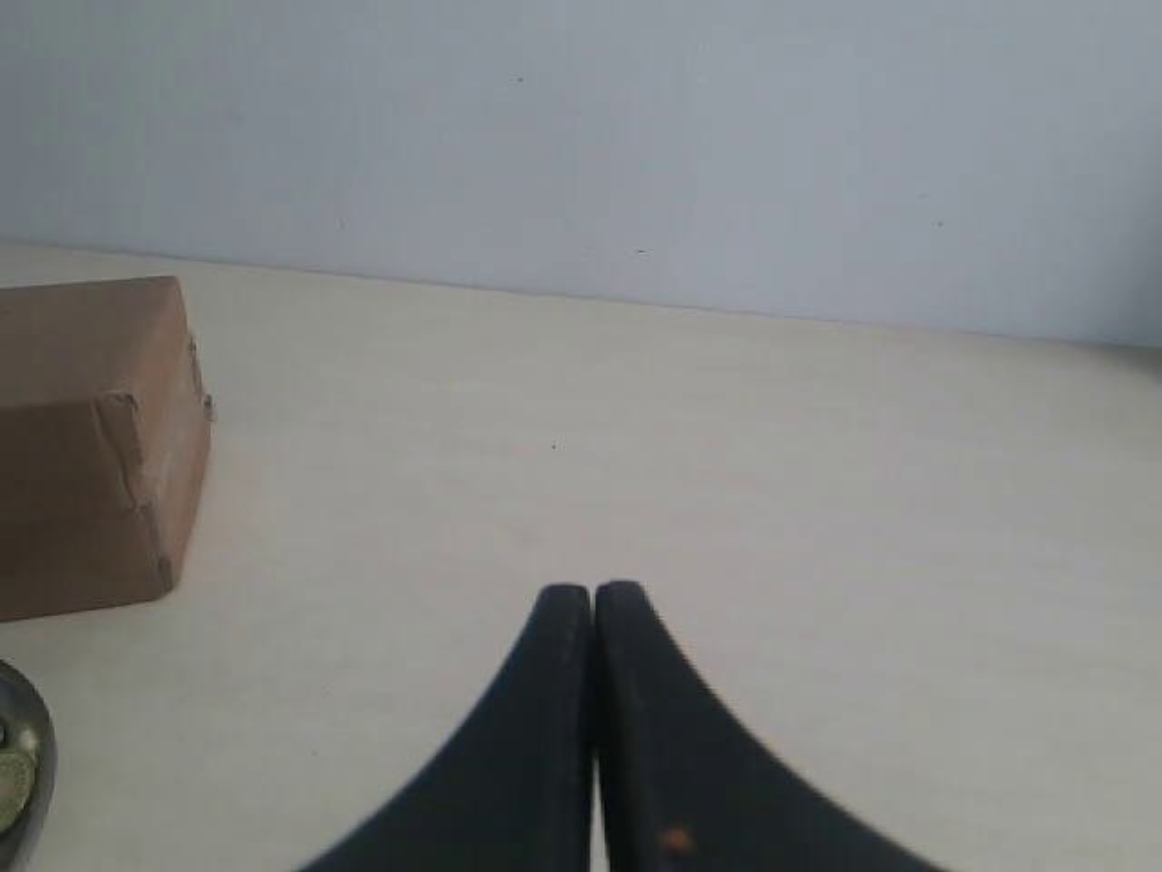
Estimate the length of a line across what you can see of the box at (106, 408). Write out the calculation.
True span: about 15.3 cm
Edge pixels: (106, 280), (106, 607)
Apparent span = 607 - 280 = 327 px
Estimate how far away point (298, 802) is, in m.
0.315
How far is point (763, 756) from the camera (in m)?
0.077
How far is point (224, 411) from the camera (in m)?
0.538
